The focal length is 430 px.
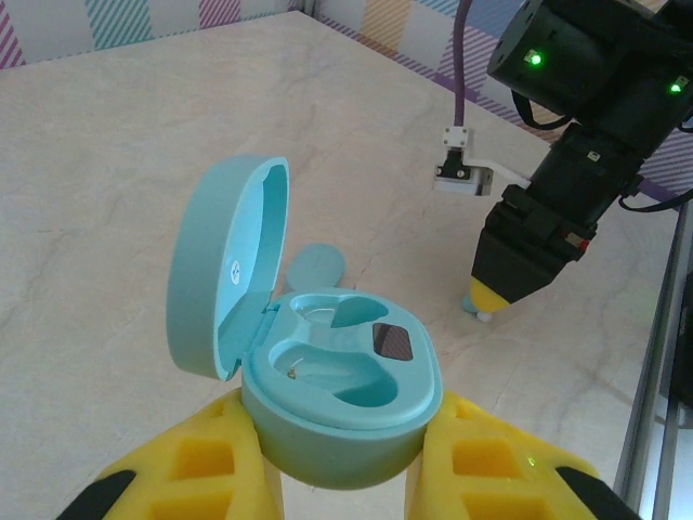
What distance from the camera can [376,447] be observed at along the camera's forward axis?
7.0 centimetres

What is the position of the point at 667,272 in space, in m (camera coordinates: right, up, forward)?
(0.382, -0.013, 0.491)

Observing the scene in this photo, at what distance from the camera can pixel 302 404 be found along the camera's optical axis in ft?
0.233

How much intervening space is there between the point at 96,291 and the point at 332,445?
303mm

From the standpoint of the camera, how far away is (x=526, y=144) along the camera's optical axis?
2.012 ft

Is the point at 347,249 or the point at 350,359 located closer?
the point at 350,359

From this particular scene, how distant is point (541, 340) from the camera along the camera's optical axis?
0.370 metres

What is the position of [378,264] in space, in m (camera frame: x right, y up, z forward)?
(0.035, -0.003, 0.391)

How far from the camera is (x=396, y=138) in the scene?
1.803 ft

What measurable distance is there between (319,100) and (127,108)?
0.239 metres

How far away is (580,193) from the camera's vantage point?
0.287m

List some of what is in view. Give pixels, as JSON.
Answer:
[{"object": "open charging case", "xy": [341, 395]}]

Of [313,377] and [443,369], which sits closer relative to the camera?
[313,377]

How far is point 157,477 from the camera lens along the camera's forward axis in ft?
0.199

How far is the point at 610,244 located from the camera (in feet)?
1.605

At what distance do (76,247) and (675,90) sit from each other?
43.0 cm

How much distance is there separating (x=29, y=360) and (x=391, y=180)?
1.210 ft

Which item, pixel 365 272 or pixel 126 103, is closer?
pixel 365 272
